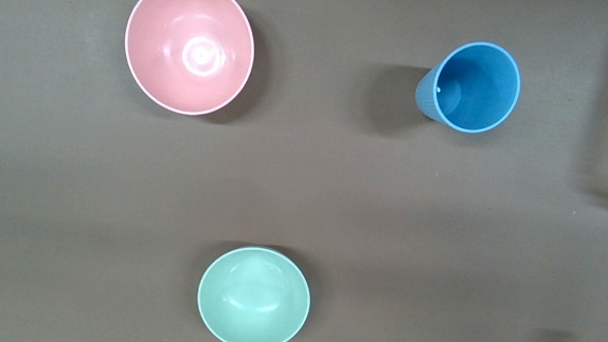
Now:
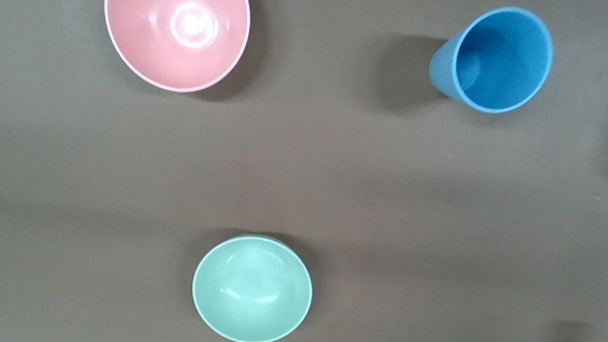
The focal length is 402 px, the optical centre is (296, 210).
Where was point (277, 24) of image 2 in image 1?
[278, 55]
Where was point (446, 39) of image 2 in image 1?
[428, 69]
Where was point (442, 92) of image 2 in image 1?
[427, 115]
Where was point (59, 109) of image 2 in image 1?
[78, 130]
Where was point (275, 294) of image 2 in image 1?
[275, 304]
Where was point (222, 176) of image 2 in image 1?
[227, 192]
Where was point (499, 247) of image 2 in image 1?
[485, 258]
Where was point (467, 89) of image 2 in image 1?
[450, 113]
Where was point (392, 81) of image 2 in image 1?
[382, 105]
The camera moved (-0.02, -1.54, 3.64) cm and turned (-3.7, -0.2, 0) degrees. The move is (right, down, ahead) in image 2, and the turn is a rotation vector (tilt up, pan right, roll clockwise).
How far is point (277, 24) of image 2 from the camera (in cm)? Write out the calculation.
Match in image 1: (278, 55)
Lens distortion: small
With the camera's turn undone = (278, 55) rotated by (3.7, 0.2, 0) degrees = (279, 24)
Shift in x = 279 − 277 = 2 px, too small to triangulate
Estimated depth ≈ 41.9 cm
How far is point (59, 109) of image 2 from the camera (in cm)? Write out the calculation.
Match in image 1: (78, 130)
Lens distortion: small
With the camera's turn undone = (78, 130) rotated by (3.7, 0.2, 0) degrees = (77, 103)
Shift in x = 77 − 59 = 18 px
Pixels from centre = 77 − 296 = -219 px
Depth = (focal length × move right − pixels from centre × move ahead) / shift = (402 × (-0.02) − (-219) × 3.64) / 18 = (-8.04 − (-797.16)) / 18 = 789.12 / 18 = 43.8 cm
